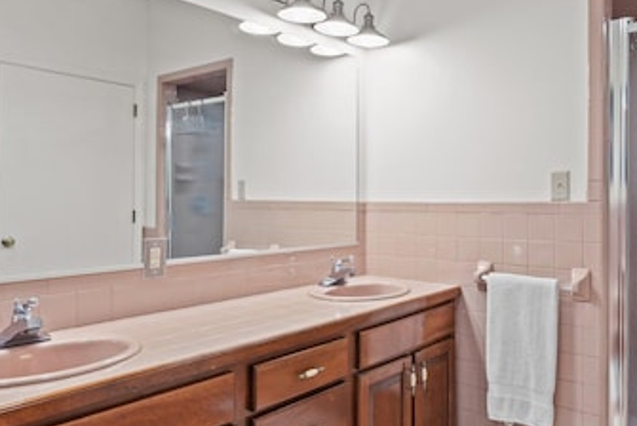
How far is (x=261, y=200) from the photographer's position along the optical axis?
241cm

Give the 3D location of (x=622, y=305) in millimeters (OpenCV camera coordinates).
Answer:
(1212, 365, 2099)

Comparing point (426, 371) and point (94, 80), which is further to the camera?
point (426, 371)

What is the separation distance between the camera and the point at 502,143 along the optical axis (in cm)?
231

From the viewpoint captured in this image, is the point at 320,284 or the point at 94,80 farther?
the point at 320,284

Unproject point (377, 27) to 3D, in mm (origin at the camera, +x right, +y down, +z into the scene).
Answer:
(307, -947, 2751)

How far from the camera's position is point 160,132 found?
6.60 feet

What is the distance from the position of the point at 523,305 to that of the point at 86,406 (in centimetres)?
165

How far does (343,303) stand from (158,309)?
0.66m

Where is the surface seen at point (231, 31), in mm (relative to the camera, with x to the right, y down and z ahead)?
(-347, -738, 2233)

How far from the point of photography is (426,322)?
226 cm

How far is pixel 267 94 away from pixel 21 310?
1.31 metres

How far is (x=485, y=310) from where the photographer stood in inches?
93.0

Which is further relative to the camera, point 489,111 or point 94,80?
point 489,111

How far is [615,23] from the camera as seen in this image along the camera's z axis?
207cm

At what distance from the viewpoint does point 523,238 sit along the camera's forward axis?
2248mm

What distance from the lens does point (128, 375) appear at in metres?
1.28

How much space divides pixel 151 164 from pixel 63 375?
0.93 meters

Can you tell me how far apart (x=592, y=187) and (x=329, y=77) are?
1325 millimetres

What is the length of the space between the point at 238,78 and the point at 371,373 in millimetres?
1284

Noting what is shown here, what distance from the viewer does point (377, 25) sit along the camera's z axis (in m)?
2.76
